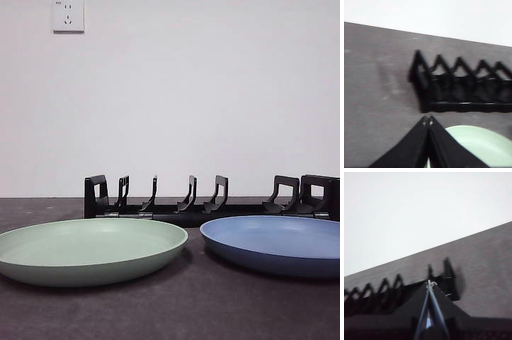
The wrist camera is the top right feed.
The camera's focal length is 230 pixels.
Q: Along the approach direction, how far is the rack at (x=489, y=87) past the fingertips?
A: around 390 mm
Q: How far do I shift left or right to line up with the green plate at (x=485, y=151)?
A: right 97 mm
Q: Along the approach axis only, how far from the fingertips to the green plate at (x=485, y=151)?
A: around 204 mm
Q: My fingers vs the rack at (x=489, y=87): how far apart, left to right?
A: right 147 mm
